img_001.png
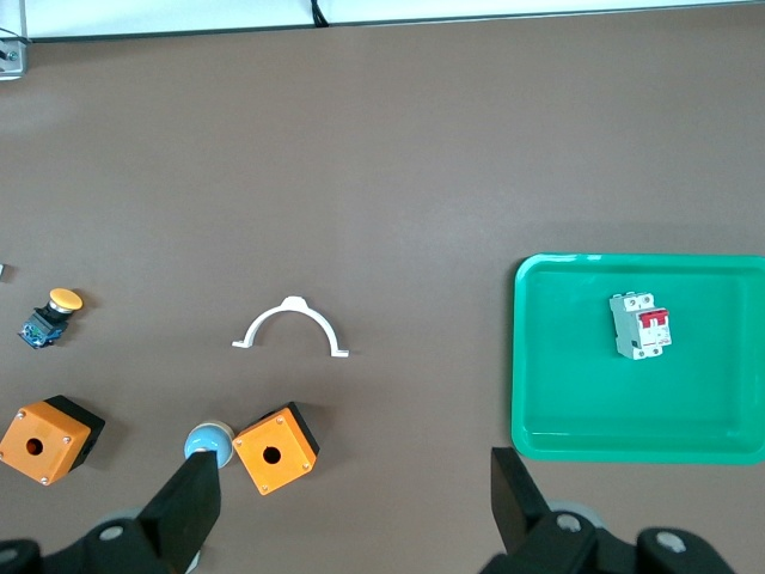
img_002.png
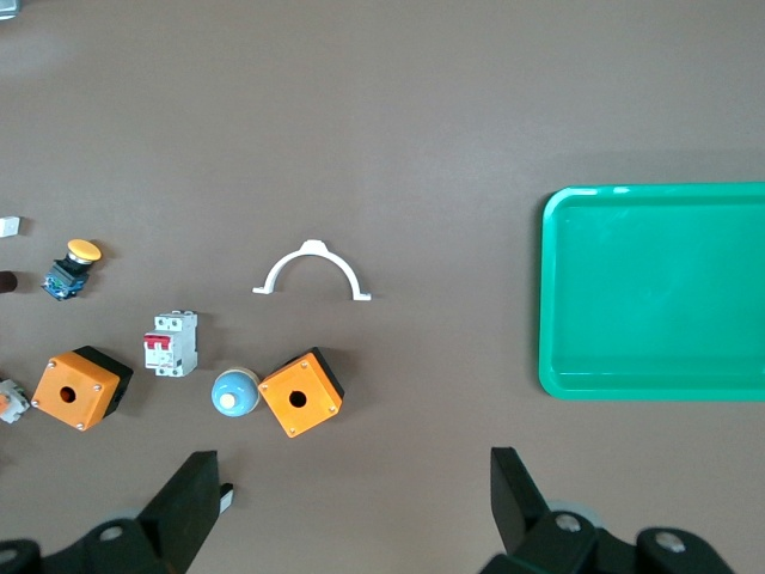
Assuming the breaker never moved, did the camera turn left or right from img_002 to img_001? left
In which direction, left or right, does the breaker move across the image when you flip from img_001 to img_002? left
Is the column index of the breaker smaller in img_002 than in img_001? yes
